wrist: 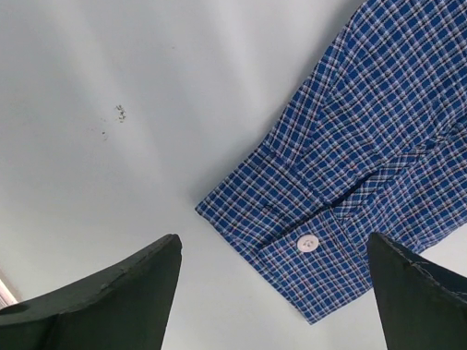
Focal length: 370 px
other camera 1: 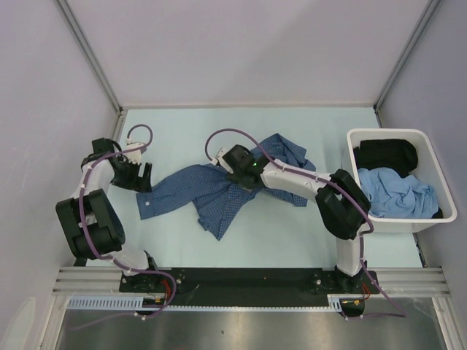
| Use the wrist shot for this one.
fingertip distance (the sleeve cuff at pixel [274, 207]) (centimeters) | 5.5 |
